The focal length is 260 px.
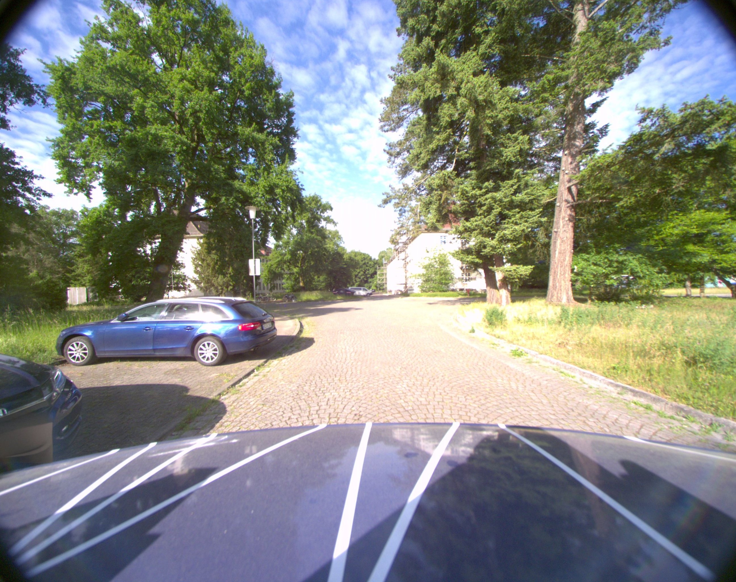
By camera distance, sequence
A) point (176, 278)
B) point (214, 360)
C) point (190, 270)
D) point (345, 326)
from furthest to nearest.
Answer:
point (190, 270), point (176, 278), point (345, 326), point (214, 360)

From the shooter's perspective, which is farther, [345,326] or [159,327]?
[345,326]

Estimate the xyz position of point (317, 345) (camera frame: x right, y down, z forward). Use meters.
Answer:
(-1.62, 1.61, 8.06)

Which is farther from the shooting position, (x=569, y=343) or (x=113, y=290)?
(x=113, y=290)

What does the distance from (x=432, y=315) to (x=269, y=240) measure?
22.3 meters

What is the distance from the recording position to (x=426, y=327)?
10.9 meters

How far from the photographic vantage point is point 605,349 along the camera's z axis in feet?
17.0

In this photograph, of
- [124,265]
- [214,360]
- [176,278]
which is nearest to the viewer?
[214,360]

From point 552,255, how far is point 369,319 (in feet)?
31.7

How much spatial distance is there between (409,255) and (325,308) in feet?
140

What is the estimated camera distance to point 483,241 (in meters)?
12.2

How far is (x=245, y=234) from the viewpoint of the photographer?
2035cm

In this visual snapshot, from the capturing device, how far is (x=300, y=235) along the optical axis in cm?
5890

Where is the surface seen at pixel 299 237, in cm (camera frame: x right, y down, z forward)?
(-1449, -1172, 5355)

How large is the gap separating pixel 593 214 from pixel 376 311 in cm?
1355

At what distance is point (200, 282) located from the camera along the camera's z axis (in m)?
38.7

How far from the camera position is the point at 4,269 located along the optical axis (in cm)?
1700

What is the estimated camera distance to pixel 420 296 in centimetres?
4078

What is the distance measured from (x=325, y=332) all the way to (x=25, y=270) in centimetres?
2132

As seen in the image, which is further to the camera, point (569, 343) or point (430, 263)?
point (430, 263)

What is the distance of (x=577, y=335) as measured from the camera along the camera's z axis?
6521mm

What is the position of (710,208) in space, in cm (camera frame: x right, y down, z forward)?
(2564, -641, 1943)

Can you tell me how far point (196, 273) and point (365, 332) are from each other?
129 feet
